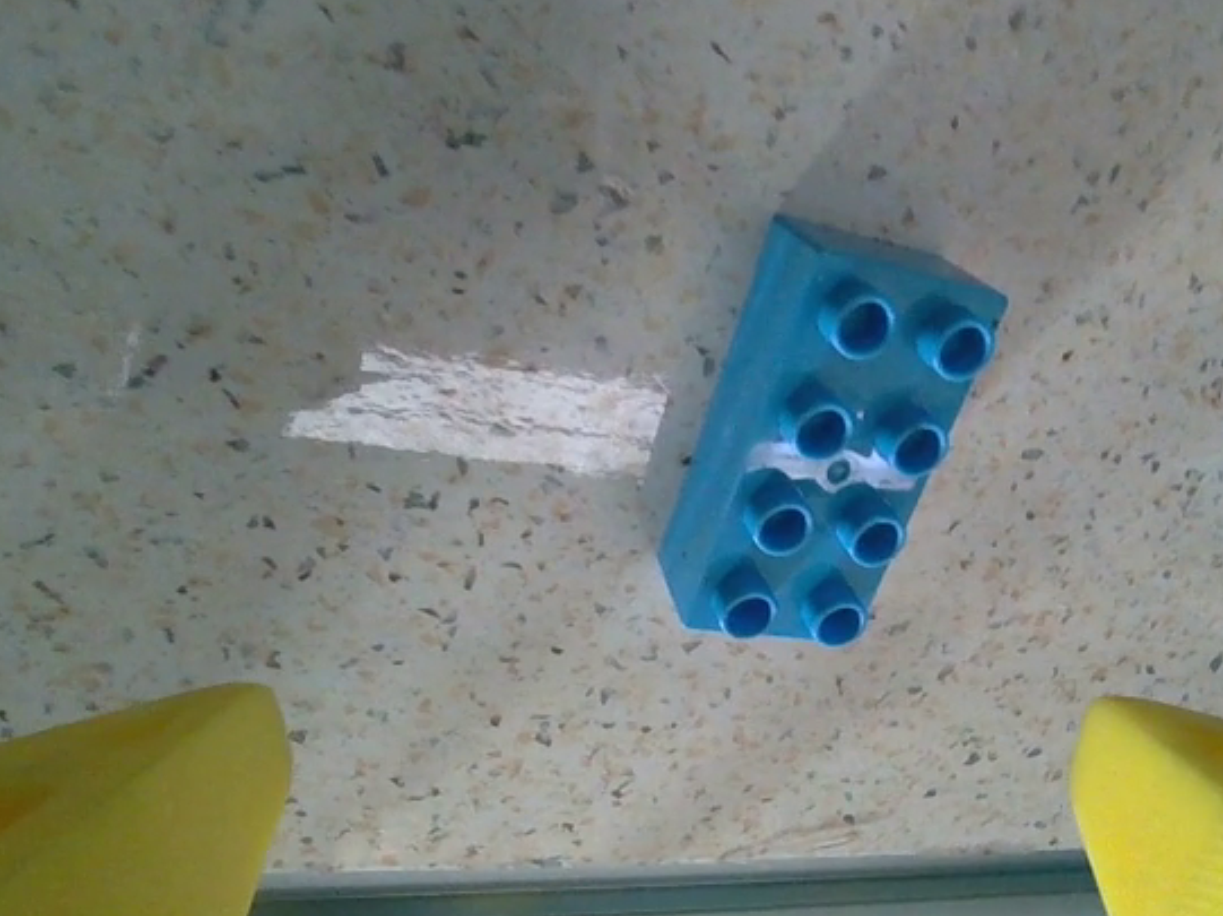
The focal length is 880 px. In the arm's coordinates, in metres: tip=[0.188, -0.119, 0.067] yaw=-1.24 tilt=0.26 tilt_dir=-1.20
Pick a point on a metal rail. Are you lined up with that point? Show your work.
Metal rail: at (665, 910)
Going straight down, the gripper lands at: (585, 467)
Offset right in the picture: about 0.013 m
Offset up in the picture: about -0.124 m
Picture right, in the arm's axes = (cos(yaw), sin(yaw)) = (cos(-1.24), sin(-1.24)) = (0.325, -0.946)
Picture up, in the arm's axes = (-sin(yaw), cos(yaw)) = (0.946, 0.325)
Move = offset right * picture right + offset up * picture up = 0.013 * (0.325, -0.946) + (-0.124) * (0.946, 0.325) = (-0.113, -0.053) m
Goal = tip + move = (0.188, -0.119) + (-0.113, -0.053) = (0.075, -0.172) m
Distance to move = sqrt((-0.113)^2 + (-0.053)^2) = 0.125 m
Lined up (within 0.02 m)? 0.125 >= 0.02, so no
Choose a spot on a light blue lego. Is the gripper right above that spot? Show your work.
Light blue lego: at (828, 437)
Going straight down, the gripper lands at: (585, 467)
Offset right in the picture: about 0.032 m
Offset up in the picture: about 0.012 m
Picture right, in the arm's axes = (cos(yaw), sin(yaw)) = (cos(-1.24), sin(-1.24)) = (0.325, -0.946)
Picture up, in the arm's axes = (-sin(yaw), cos(yaw)) = (0.946, 0.325)
Move = offset right * picture right + offset up * picture up = 0.032 * (0.325, -0.946) + 0.012 * (0.946, 0.325) = (0.022, -0.026) m
Goal = tip + move = (0.188, -0.119) + (0.022, -0.026) = (0.210, -0.145) m
Distance to move = sqrt(0.022^2 + (-0.026)^2) = 0.034 m
Lined up (within 0.02 m)? 0.034 >= 0.02, so no
